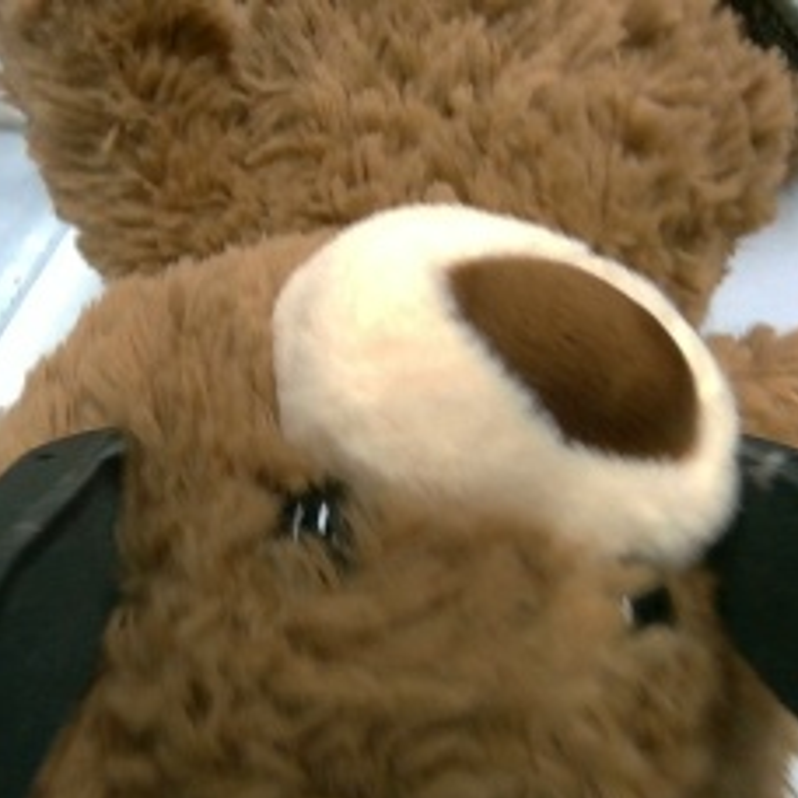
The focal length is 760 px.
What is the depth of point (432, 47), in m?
0.174
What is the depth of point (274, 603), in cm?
8.5
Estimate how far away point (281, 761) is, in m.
0.081
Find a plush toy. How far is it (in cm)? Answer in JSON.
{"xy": [334, 414], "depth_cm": 9.0}
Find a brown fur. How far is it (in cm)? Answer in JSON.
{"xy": [593, 355], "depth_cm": 9.2}
